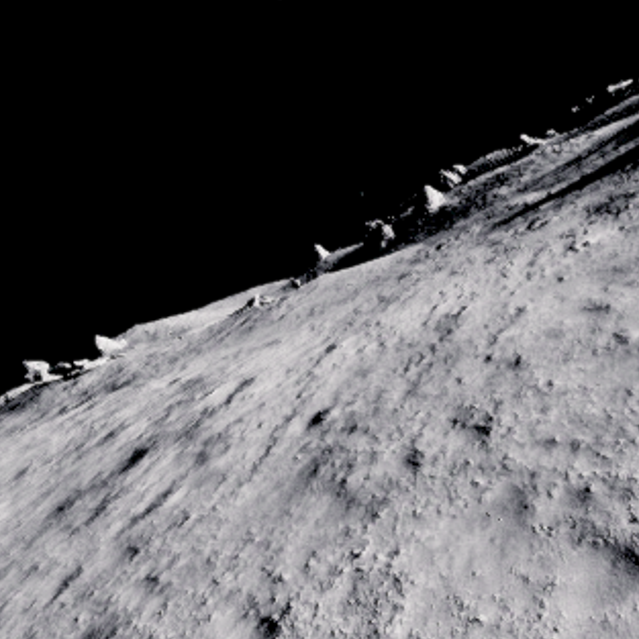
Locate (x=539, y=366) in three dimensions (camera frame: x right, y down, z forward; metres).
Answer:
(3.69, 0.80, 10.61)

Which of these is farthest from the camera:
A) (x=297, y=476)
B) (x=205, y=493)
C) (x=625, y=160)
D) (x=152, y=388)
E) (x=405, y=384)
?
(x=625, y=160)

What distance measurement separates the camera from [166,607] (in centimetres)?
848

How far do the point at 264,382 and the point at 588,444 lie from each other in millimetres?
11347

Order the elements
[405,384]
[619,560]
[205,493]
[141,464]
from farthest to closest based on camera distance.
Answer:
[141,464] > [405,384] > [205,493] > [619,560]

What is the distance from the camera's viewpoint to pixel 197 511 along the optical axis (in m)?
11.0

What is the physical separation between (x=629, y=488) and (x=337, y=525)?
3.74m

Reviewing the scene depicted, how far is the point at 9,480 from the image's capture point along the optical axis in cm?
1742

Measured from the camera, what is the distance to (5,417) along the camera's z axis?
40.4 m

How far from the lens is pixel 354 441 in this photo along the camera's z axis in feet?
36.1

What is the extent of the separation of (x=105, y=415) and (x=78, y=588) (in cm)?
1335

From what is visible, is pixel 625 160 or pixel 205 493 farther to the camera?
pixel 625 160

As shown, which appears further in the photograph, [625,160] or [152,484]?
[625,160]

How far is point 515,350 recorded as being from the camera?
11776 millimetres

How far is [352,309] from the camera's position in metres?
24.2

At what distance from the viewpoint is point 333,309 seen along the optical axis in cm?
2704

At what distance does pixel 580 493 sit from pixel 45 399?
38011 millimetres

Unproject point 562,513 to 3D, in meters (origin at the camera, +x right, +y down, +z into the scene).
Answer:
(2.62, 2.10, 6.75)

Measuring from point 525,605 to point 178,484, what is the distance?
326 inches

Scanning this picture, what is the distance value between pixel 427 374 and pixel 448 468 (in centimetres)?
396

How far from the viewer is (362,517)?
8505 mm

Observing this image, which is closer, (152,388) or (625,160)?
(152,388)

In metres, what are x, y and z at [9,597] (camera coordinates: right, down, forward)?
(-4.96, 4.50, 10.71)
